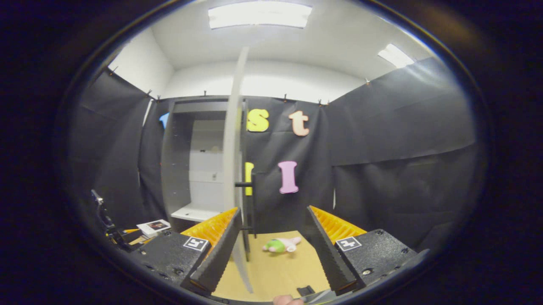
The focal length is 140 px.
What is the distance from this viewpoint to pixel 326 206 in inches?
42.41

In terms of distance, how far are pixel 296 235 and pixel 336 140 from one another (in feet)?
3.129

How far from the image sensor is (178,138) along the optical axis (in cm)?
60.6

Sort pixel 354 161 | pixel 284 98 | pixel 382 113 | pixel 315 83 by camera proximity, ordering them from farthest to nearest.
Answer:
pixel 315 83 > pixel 284 98 > pixel 354 161 > pixel 382 113

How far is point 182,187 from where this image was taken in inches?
24.81

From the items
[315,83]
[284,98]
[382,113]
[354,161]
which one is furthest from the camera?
[315,83]

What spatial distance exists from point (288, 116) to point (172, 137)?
3.148 feet

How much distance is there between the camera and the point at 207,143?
0.783 m

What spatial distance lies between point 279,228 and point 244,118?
1.020 meters

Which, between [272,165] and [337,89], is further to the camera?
[337,89]

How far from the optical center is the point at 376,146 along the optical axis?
715 millimetres

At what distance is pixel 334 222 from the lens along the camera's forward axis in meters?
0.101

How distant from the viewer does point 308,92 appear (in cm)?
161.3

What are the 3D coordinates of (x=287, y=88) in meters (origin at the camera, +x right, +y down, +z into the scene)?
(0.195, -0.992, 1.578)

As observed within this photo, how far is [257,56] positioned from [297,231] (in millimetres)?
2750

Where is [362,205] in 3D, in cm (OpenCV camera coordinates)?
(66.1, 42.5, 79.0)

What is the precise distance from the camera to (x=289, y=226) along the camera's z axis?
40.84 inches

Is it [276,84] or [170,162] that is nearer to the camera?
[170,162]

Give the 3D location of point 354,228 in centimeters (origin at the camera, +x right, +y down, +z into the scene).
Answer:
(6.8, 7.0, 8.3)

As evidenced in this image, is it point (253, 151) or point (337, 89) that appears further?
point (337, 89)

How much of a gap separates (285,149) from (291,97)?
0.635 metres

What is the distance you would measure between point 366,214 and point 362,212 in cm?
4.3

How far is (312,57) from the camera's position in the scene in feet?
5.699
